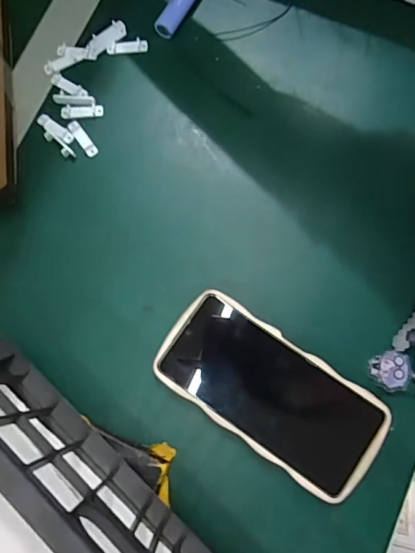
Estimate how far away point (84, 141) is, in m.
0.401
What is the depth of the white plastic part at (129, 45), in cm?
42.1
